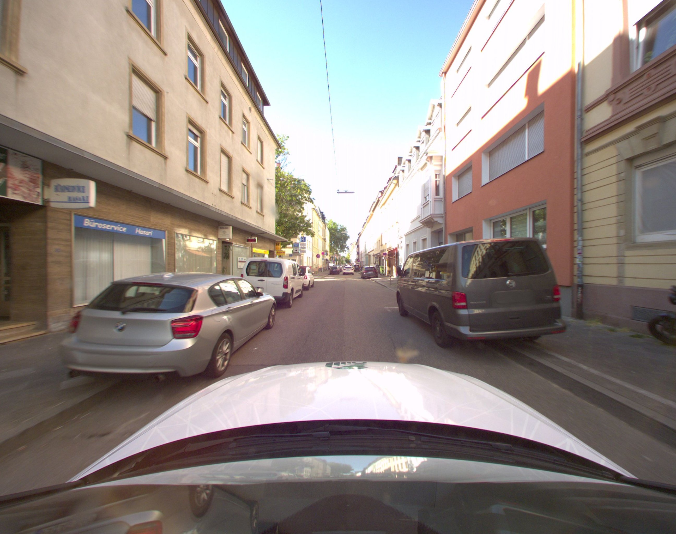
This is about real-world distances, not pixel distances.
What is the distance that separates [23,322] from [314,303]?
24.2 ft

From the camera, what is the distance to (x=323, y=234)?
66.5 meters

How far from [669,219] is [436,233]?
12.2 metres

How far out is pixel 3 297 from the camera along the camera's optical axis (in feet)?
18.9

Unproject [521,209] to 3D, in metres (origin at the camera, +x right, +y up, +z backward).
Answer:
(5.99, 1.84, -8.47)

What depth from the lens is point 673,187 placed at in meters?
4.60

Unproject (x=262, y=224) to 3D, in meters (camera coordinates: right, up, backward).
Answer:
(-5.91, 2.97, -18.70)

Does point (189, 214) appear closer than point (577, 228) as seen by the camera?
No

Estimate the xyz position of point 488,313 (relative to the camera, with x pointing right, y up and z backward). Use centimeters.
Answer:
(234, -76, -408)

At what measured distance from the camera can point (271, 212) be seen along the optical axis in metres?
20.9

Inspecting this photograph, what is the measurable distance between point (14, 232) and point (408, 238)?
22.0 m

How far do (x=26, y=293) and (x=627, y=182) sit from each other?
41.8 feet

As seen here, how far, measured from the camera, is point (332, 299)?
37.5 feet

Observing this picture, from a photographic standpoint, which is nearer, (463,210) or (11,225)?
(11,225)

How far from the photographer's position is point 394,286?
18.0 meters

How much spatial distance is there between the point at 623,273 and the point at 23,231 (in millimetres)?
12479

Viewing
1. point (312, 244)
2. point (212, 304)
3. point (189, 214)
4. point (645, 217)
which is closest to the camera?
point (212, 304)

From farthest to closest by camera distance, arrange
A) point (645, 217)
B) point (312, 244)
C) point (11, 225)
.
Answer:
point (312, 244), point (11, 225), point (645, 217)

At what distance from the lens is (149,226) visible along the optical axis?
7.82 metres

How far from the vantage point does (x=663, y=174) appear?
4.74m

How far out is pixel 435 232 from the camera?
1675 centimetres

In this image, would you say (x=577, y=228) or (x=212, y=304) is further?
(x=577, y=228)

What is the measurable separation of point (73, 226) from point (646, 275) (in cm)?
1190
